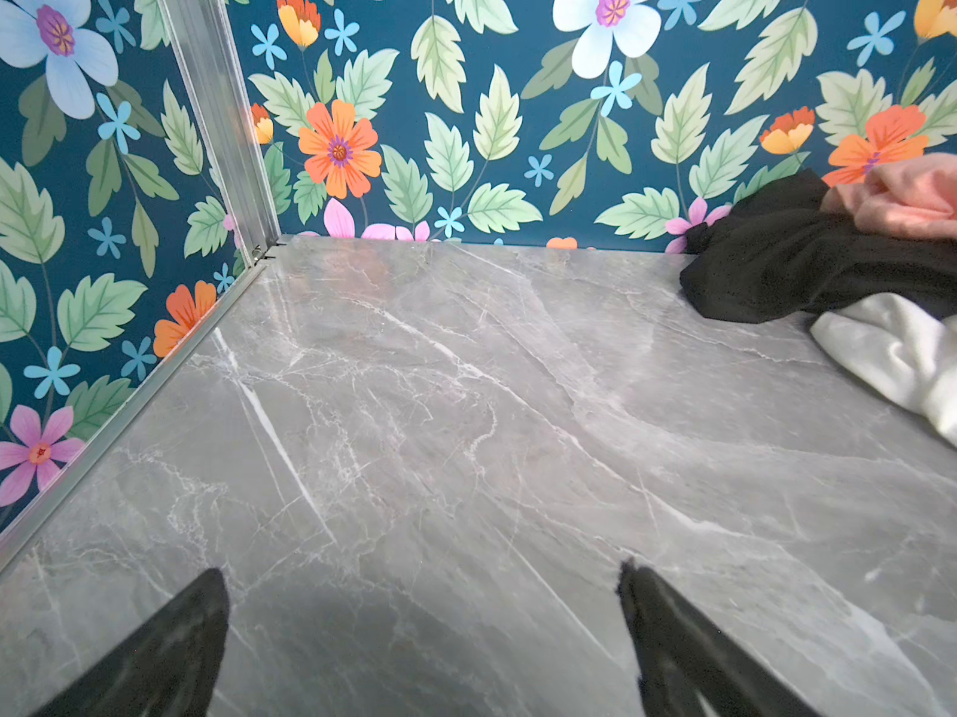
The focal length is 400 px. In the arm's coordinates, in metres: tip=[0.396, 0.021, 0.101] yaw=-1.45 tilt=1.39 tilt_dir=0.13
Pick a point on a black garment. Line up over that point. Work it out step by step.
Black garment: pixel (786, 257)
Where the gripper would land: (434, 711)
Offset right in the image ≈ 0.279 m
Offset up in the image ≈ 0.247 m
Image right, in the arm's axes = (cos(yaw), sin(yaw)) = (cos(-1.45), sin(-1.45)) = (0.121, -0.993)
Image up, in the arm's axes = (-sin(yaw), cos(yaw)) = (0.993, 0.121)
Move = offset right × image right + offset up × image up = 0.279 × (0.121, -0.993) + 0.247 × (0.993, 0.121) = (0.279, -0.247) m
New position = tip + move = (0.396, 0.021) + (0.279, -0.247) = (0.675, -0.226) m
Length of the move = √(0.279² + (-0.247)²) = 0.373 m
Lined up before the move (within 0.02 m)? 0.373 ≥ 0.02, so no
